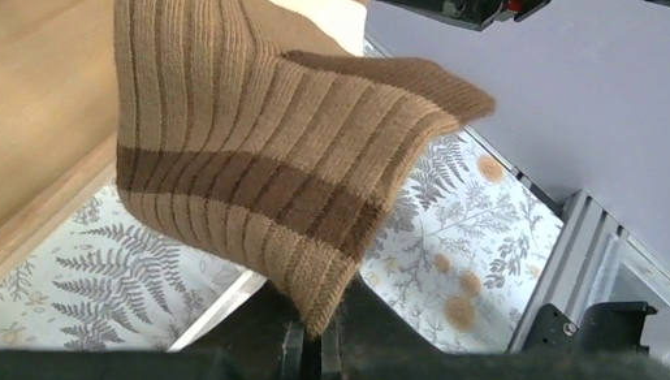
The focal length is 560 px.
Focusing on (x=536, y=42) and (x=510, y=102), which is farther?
(x=510, y=102)

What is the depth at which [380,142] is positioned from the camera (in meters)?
0.10

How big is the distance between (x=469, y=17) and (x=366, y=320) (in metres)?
0.29

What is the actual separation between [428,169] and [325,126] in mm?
592

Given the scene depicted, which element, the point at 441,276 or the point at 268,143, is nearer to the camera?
the point at 268,143

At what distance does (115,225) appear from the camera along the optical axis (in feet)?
1.58

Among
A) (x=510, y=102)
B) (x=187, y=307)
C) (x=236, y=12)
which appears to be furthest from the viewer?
(x=510, y=102)

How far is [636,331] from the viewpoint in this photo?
18.77 inches

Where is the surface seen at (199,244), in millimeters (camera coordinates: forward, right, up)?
(109, -26, -10)

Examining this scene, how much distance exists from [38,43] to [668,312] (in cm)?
61.8

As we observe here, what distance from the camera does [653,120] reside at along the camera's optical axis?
68.9 cm

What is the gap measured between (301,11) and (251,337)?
0.10 meters

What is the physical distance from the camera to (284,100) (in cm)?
10.7

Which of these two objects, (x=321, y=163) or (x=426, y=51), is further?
(x=426, y=51)

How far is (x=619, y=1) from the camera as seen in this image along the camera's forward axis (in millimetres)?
629

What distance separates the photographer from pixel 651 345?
46.1cm

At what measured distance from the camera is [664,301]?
757 mm

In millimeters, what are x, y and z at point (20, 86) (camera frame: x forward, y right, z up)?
(495, -285, 94)

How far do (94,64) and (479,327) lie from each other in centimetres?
47.9

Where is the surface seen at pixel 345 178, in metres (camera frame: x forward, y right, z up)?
(0.094, 0.002, 0.002)

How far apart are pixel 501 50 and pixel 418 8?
0.44m

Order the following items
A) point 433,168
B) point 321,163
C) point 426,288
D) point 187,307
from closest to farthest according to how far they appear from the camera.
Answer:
point 321,163 < point 187,307 < point 426,288 < point 433,168

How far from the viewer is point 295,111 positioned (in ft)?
0.34
